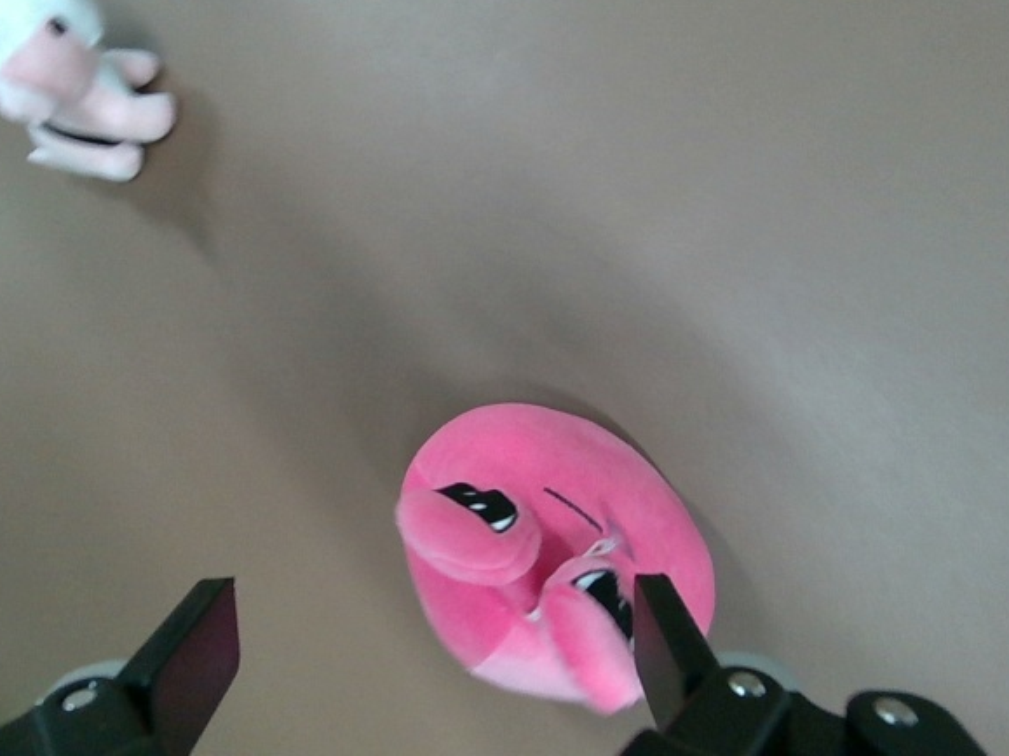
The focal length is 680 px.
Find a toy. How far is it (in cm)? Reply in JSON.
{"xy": [563, 565], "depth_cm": 28.5}
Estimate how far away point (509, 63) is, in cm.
48.7
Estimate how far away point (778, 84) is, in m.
0.420
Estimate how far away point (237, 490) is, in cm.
55.1
